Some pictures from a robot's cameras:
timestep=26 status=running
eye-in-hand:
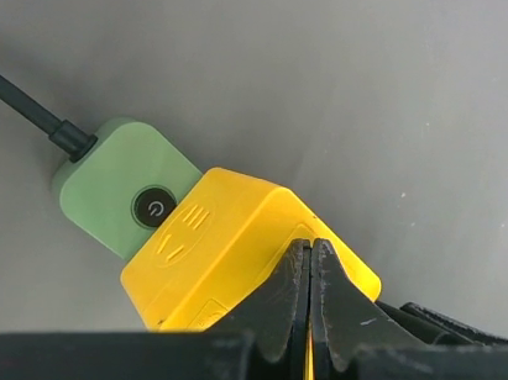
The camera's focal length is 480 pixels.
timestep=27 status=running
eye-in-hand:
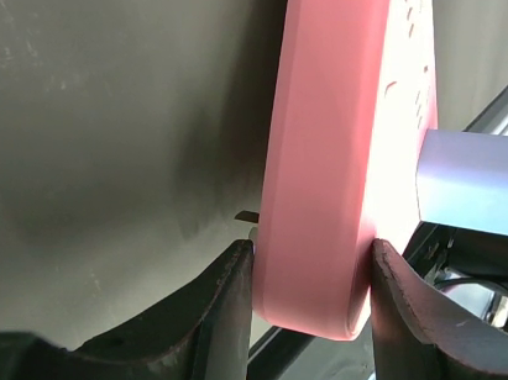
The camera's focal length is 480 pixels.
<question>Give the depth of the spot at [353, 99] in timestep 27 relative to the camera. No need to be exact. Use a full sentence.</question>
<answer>The distance from the camera to the spot at [353, 99] in timestep 27 comes out to 13cm.</answer>
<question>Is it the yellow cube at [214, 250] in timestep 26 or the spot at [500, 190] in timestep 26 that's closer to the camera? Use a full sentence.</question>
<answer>Between the yellow cube at [214, 250] in timestep 26 and the spot at [500, 190] in timestep 26, the one more in the foreground is the yellow cube at [214, 250] in timestep 26.</answer>
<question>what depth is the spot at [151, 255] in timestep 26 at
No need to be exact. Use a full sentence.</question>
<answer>The spot at [151, 255] in timestep 26 lies at roughly 18cm from the camera.</answer>
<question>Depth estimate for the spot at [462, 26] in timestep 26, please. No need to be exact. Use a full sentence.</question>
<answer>Looking through the camera, the spot at [462, 26] in timestep 26 is about 27cm away.</answer>
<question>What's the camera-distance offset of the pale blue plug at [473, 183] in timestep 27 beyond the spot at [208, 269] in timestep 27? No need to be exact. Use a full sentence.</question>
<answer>With the spot at [208, 269] in timestep 27 set to zero depth, the pale blue plug at [473, 183] in timestep 27 sits at 6cm.</answer>
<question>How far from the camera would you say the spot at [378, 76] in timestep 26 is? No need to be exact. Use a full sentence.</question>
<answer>The picture puts the spot at [378, 76] in timestep 26 at a depth of 25cm.</answer>
